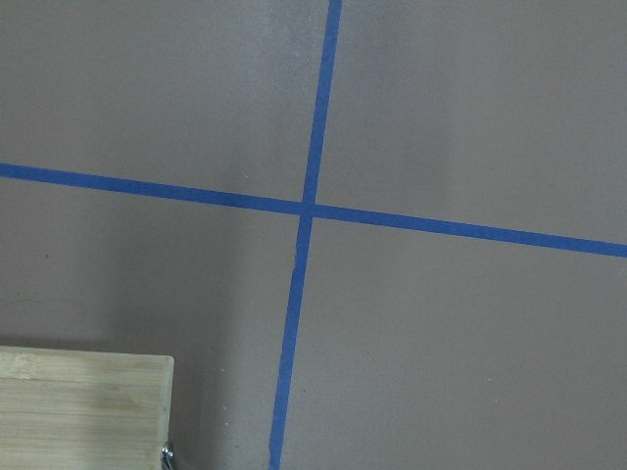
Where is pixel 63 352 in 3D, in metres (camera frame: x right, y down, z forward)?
(-0.179, 0.085, 0.322)

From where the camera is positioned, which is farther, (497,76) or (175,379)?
(497,76)

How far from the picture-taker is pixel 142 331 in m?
0.341

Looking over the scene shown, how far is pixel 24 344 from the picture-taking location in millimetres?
334

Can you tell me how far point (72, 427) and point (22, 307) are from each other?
0.095m

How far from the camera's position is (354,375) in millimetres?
351

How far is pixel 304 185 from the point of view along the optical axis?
0.354 metres

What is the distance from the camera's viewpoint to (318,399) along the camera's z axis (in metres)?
0.349

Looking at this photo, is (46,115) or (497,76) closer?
(46,115)

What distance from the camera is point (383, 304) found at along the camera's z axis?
0.355 meters

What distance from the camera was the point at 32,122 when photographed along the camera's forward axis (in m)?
0.340

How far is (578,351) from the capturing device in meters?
0.365

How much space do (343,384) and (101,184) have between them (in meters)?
0.240

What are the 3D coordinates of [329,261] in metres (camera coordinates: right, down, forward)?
(0.012, 0.022, 0.353)

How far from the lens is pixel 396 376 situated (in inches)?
13.92

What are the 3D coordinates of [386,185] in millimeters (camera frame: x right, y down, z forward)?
(58, -38, 358)

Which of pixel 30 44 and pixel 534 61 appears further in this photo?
pixel 534 61

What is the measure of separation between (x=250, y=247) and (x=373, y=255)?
0.097 meters

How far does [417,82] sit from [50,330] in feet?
1.119

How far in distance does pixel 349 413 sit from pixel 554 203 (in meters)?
0.237

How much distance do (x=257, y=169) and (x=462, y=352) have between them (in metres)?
0.217
